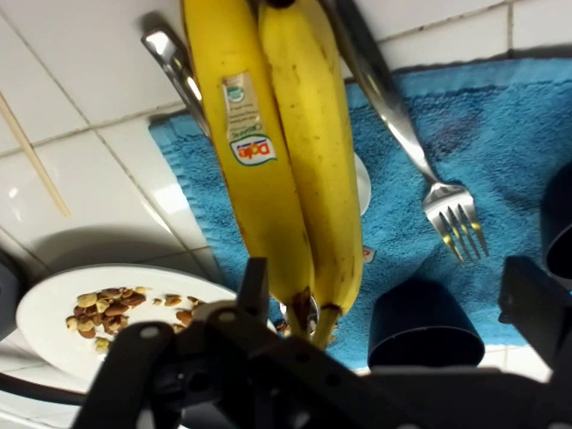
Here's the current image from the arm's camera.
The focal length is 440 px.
Which one is closer to the lens, the surface at (545, 126) or the fork near (449, 205), in this image?
the surface at (545, 126)
which one closer to camera, the surface at (221, 137) or the surface at (385, 263)?
the surface at (221, 137)
Estimate depth: the blue cloth near (485, 124).
roughly 232 mm
Depth ordering question: the surface at (379, 202) in front of the surface at (411, 31) relative to the camera? Answer yes or no.
no
